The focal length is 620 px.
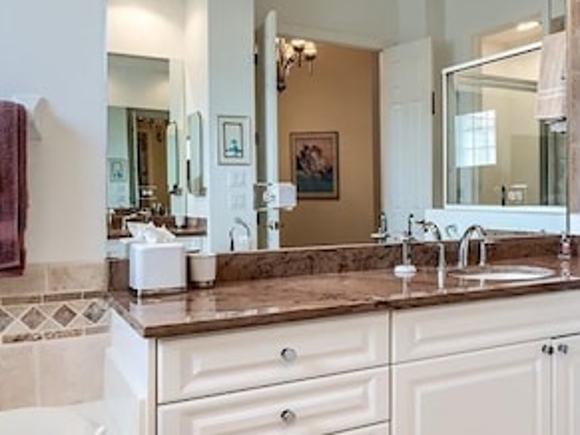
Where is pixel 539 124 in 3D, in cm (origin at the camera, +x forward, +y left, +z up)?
(261, -111, 41)

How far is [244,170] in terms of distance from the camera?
2.12 meters

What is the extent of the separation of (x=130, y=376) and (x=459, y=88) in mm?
1651

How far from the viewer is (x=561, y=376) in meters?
1.90

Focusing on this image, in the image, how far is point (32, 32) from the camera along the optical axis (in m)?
1.85

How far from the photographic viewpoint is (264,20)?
2134 millimetres

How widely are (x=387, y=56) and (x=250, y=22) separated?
0.54 m

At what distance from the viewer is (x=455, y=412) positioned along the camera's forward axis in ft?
5.76

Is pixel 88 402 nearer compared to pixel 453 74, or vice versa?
pixel 88 402

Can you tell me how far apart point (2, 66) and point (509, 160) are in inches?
73.6

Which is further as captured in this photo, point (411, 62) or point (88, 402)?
point (411, 62)

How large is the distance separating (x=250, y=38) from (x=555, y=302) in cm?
132

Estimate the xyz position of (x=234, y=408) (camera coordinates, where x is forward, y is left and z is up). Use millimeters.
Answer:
(1538, 119, -447)

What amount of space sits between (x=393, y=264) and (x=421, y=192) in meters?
0.31

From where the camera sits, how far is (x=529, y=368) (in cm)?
185

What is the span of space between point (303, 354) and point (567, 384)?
3.06 feet

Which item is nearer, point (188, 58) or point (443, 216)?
point (188, 58)

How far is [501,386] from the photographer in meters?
1.82

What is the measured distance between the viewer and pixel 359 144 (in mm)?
2299

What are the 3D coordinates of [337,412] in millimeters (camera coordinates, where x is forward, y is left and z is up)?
(1629, -133, -499)

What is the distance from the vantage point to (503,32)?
2.54 metres
